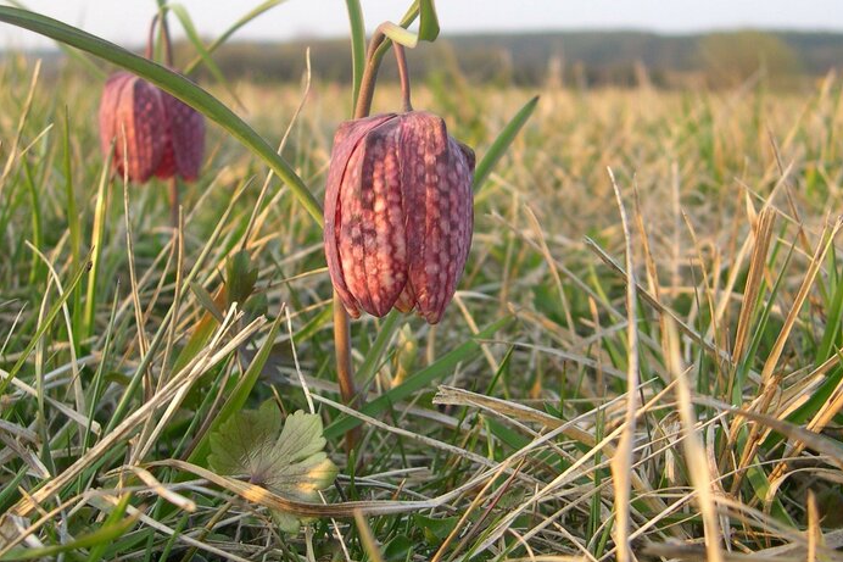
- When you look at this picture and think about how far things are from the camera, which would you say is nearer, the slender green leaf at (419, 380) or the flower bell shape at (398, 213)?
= flower bell shape
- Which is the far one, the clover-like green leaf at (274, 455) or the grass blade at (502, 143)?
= grass blade
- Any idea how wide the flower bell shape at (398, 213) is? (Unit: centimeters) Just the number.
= 2.7
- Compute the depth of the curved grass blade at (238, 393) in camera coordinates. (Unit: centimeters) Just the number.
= 24.4
